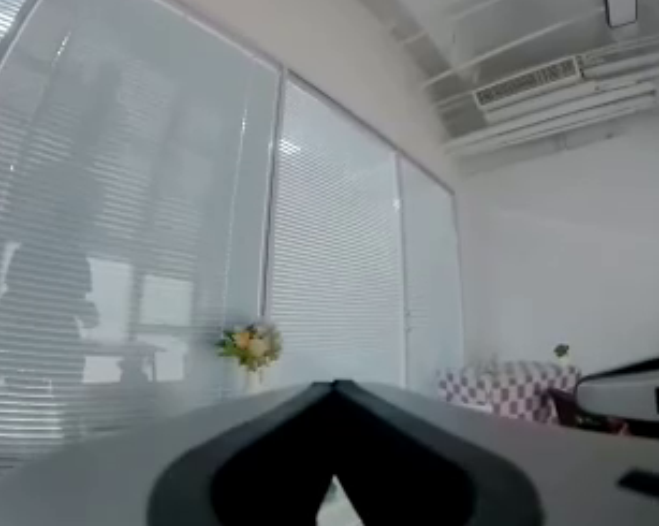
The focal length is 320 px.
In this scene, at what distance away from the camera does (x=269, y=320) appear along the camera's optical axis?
1.264 meters

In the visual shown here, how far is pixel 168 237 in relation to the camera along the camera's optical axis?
0.996m

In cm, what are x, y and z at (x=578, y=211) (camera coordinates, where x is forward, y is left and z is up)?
(240.5, -219.6, 41.1)

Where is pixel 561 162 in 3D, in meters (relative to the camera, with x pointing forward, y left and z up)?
(2.544, -2.180, 0.905)

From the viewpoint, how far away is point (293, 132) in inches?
57.39

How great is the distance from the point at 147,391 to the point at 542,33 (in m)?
3.164

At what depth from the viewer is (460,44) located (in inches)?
88.22

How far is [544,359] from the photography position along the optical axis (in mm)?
2409

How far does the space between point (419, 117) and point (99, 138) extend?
2445mm

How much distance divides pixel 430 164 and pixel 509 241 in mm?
1048

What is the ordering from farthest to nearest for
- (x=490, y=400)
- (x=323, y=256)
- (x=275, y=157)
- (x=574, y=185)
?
1. (x=574, y=185)
2. (x=490, y=400)
3. (x=323, y=256)
4. (x=275, y=157)

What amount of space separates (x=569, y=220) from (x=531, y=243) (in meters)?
0.406

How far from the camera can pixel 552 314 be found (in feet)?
7.969

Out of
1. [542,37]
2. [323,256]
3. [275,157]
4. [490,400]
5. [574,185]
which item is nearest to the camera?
[275,157]

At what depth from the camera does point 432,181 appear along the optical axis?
8.594ft

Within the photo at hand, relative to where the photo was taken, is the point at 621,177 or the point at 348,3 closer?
the point at 348,3

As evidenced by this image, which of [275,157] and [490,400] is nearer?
[275,157]

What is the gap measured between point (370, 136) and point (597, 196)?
2.141 m

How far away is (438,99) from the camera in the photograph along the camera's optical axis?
2.908 m

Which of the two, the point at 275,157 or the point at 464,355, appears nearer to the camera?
the point at 275,157

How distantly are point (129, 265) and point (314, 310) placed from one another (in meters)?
0.800

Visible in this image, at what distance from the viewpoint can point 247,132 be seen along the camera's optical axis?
126.0 cm

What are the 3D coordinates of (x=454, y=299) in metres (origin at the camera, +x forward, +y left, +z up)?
(2.669, -1.063, -0.324)
